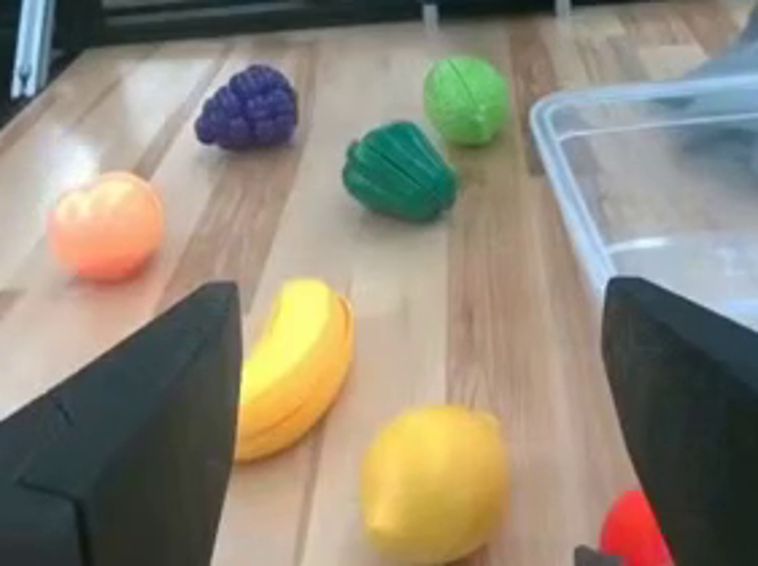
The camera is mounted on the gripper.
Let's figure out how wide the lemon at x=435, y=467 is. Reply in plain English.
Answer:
Side to side, the width of the lemon at x=435, y=467 is about 1.7 in.
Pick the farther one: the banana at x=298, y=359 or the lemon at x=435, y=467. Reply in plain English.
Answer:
Of the banana at x=298, y=359 and the lemon at x=435, y=467, the more distant from the viewpoint is the banana.
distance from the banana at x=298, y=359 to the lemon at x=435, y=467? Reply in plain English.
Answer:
Measured point to point, the banana at x=298, y=359 and the lemon at x=435, y=467 are 3.1 in apart.
